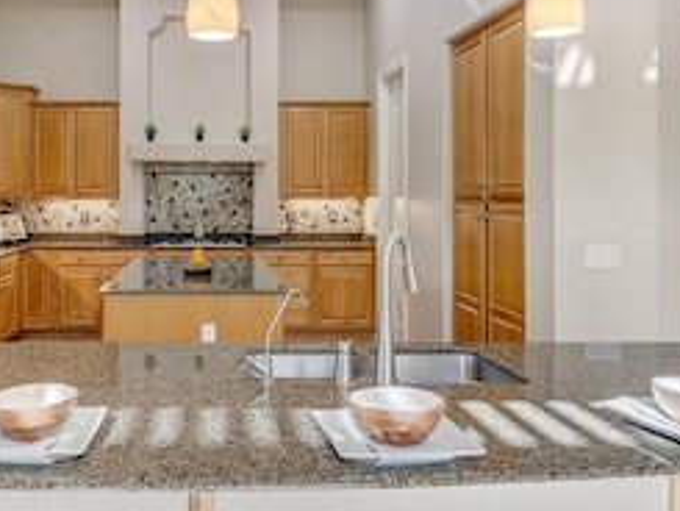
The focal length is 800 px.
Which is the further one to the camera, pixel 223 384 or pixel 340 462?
pixel 223 384

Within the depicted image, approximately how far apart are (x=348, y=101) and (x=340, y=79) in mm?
256

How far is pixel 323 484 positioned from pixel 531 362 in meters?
1.07

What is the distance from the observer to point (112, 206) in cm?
732

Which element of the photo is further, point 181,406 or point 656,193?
point 656,193

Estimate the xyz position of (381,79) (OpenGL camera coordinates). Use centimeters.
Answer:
(31, 147, -668)

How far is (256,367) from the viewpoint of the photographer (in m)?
2.08

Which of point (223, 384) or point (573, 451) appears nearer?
point (573, 451)

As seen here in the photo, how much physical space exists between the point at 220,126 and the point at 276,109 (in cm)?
52

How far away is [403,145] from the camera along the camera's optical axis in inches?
242

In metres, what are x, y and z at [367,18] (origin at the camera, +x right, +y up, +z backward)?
(0.22, 2.16, -7.24)

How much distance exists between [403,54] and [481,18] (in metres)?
1.73

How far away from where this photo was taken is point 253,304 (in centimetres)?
371

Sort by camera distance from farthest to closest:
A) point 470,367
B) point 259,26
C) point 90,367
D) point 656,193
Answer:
point 259,26, point 656,193, point 470,367, point 90,367

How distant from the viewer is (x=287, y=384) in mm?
1942

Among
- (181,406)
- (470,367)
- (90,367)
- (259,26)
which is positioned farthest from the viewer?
(259,26)

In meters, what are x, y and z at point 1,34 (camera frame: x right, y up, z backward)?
(-3.13, 2.04, -6.89)

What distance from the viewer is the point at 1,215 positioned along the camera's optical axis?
660 centimetres

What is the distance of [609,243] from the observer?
3.54 metres

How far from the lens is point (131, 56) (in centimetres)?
679

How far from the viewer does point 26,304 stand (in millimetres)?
6528

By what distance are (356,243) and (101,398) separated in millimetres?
5514

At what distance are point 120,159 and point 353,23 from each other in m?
2.51
